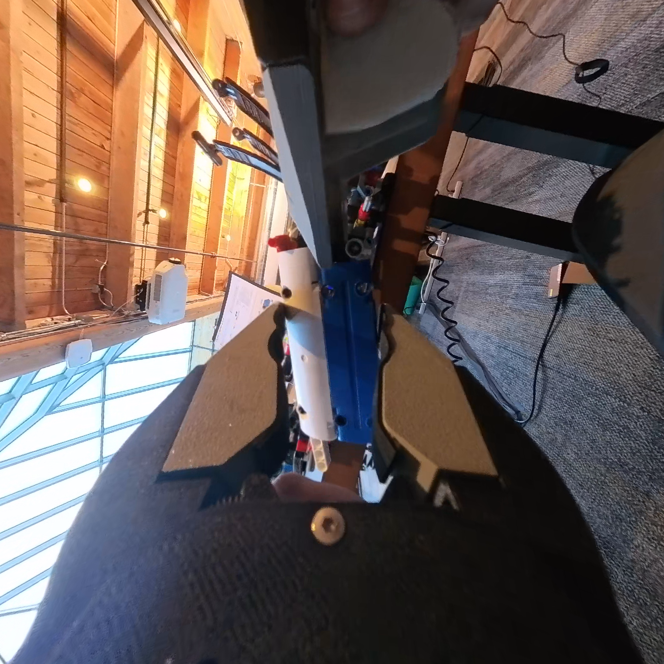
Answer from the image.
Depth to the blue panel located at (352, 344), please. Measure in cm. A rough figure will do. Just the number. 13
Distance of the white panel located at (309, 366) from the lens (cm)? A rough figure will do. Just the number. 13
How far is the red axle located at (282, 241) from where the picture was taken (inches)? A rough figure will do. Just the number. 5
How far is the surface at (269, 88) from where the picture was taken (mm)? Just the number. 84
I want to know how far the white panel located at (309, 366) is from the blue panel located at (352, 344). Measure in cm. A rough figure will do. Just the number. 2
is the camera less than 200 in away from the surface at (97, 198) yep
